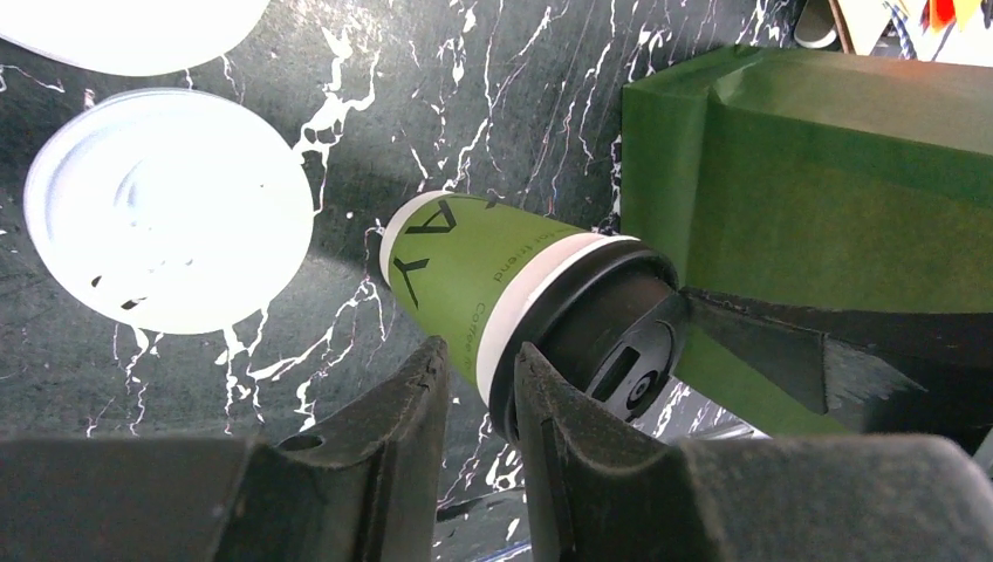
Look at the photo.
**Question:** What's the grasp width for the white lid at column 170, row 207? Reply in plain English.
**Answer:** The white lid at column 170, row 207 is roughly 8.7 cm across.

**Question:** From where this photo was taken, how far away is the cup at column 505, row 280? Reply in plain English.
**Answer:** The camera's distance to the cup at column 505, row 280 comes out to 17.2 cm.

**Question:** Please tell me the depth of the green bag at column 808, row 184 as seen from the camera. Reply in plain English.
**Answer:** The green bag at column 808, row 184 lies at roughly 23.4 cm from the camera.

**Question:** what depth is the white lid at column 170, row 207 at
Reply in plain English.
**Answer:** The distance between the lens and the white lid at column 170, row 207 is 17.1 cm.

